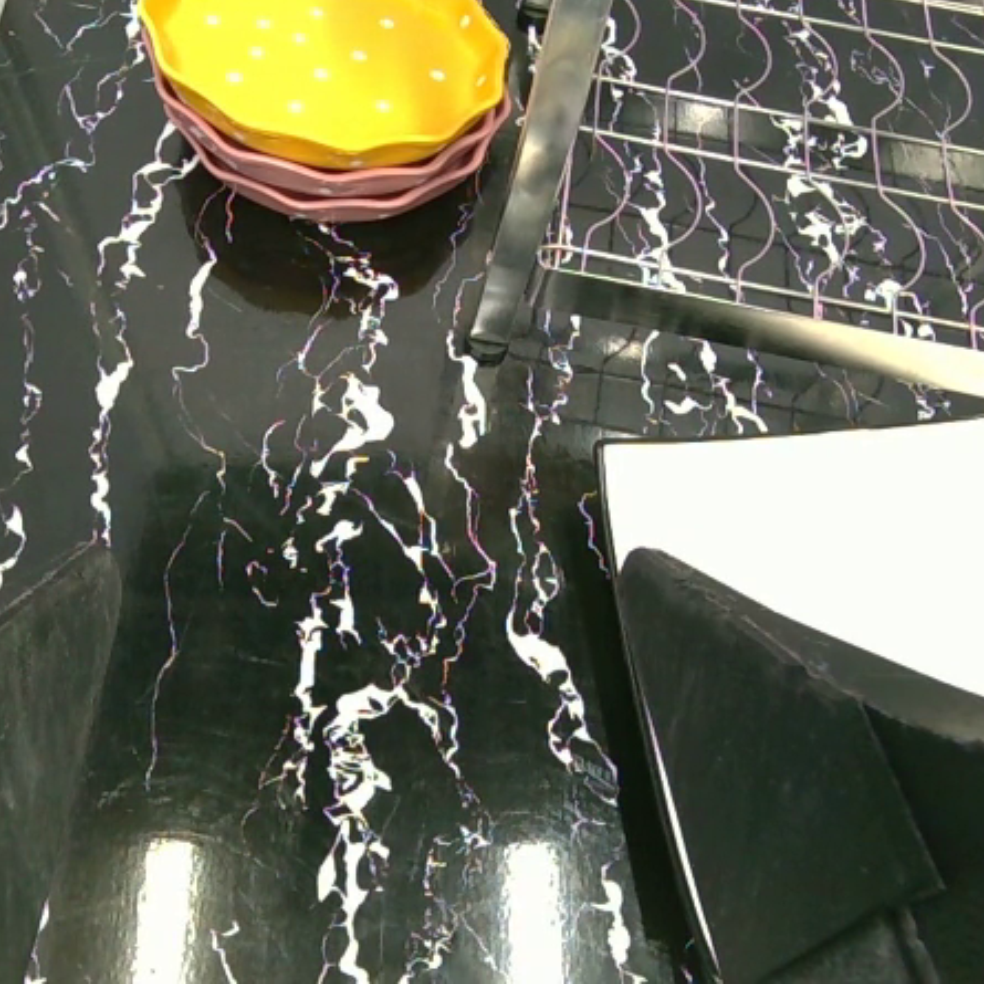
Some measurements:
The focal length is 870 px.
The distance separating the pale yellow plate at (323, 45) from the fingertips is forty centimetres.
